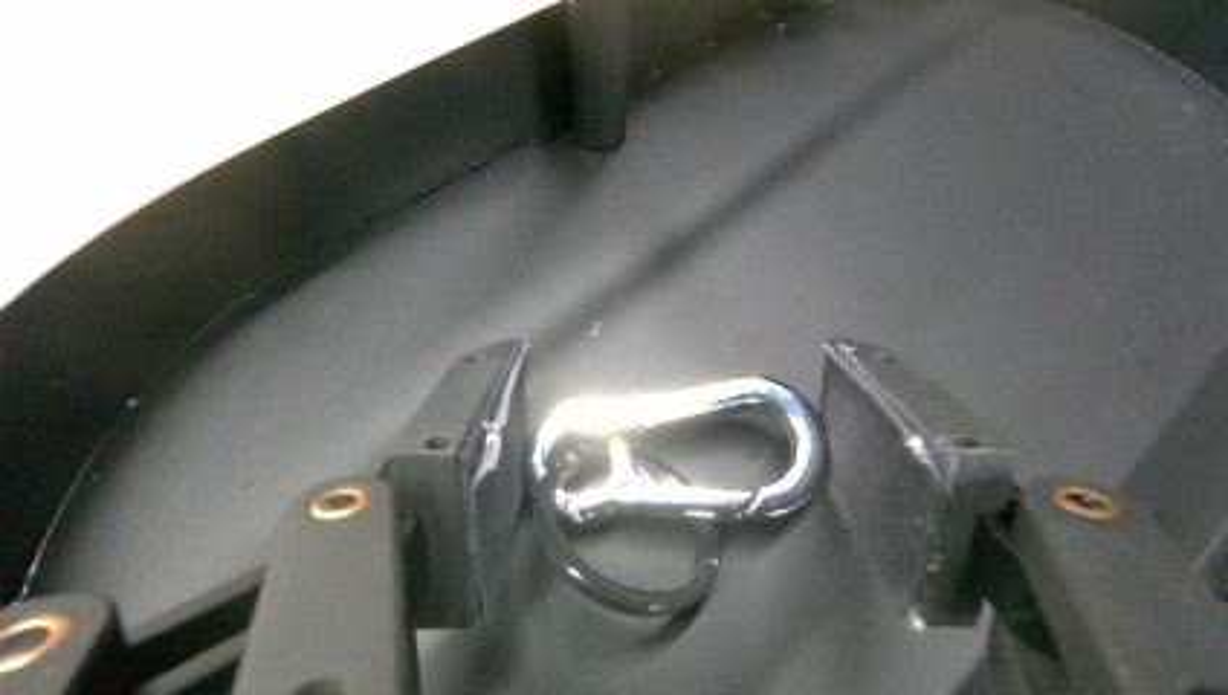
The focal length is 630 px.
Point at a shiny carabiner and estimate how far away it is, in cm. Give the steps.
Position in the image: (595, 424)
Edge pixels: (534, 448), (823, 448)
Size in pixels = 823 - 534 = 289 px
Physical size: about 4.3 cm
Depth = focal length * physical size / size in pixels = 630 * 4.3 / 289 = 9.4 cm
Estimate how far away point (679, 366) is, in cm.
12.2
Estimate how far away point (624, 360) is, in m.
0.122
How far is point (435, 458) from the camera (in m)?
0.066
